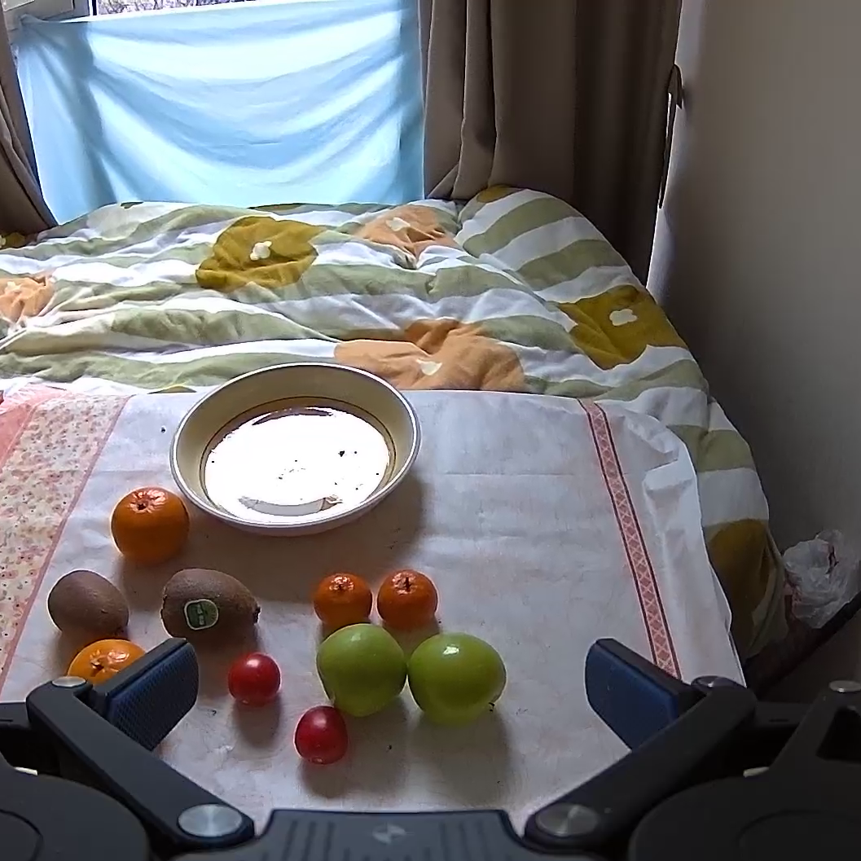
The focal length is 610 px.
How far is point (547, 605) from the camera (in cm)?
40.9
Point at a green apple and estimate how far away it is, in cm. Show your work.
Location: (362, 660)
Edges: (340, 628), (383, 705)
Size in pixels = √((383 - 340)² + (705 - 628)²) = 88 px
Real size ≈ 5.1 cm
Depth = focal length · real size / size in pixels = 610 · 5.1 / 88 = 35.4 cm
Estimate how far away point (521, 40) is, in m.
1.017
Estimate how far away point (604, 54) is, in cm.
108.4
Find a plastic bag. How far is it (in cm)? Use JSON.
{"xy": [823, 571], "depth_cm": 72.7}
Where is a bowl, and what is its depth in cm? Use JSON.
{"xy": [289, 450], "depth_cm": 51.0}
